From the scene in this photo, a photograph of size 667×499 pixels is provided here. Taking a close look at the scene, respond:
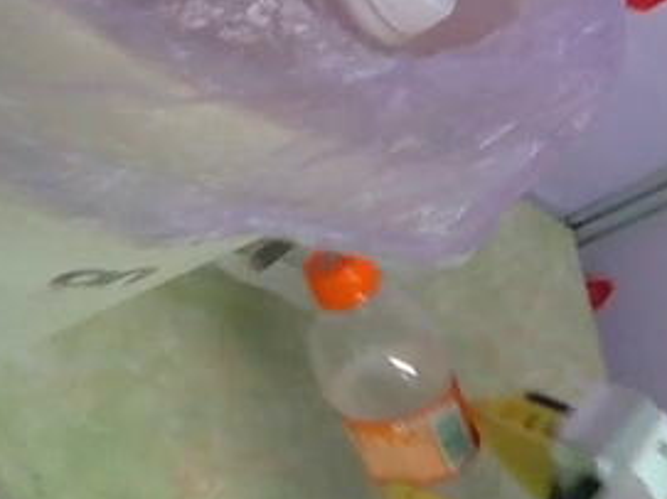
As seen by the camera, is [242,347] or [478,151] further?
[242,347]

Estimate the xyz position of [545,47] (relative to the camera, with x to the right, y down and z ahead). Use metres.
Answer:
(0.042, -0.040, 0.189)

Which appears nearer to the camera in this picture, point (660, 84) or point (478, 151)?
point (478, 151)

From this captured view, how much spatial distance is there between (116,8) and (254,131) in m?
0.027

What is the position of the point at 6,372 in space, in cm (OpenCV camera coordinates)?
(-14.8, 5.5, 44.4)

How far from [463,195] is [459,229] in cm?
1.1

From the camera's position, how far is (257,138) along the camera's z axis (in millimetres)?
136

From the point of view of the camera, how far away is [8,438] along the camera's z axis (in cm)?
43.4

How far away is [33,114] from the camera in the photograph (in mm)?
122

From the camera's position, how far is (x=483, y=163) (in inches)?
7.09

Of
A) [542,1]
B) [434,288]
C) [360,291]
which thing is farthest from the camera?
[434,288]

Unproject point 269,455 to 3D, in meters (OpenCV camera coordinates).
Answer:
(-0.035, 0.114, 0.554)

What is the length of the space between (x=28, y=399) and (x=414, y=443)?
0.176m

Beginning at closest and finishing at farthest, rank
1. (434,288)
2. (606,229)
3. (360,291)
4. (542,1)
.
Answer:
(542,1) < (360,291) < (434,288) < (606,229)

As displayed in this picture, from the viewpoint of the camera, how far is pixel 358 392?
0.428 m

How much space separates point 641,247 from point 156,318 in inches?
25.87

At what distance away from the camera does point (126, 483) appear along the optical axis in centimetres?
47.3

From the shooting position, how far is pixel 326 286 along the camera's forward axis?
0.421 m

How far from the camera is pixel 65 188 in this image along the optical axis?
0.434 ft

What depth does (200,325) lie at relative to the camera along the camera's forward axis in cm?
55.2

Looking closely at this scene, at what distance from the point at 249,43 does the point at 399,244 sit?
0.064 metres

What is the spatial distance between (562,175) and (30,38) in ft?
3.036

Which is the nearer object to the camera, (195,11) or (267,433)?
(195,11)
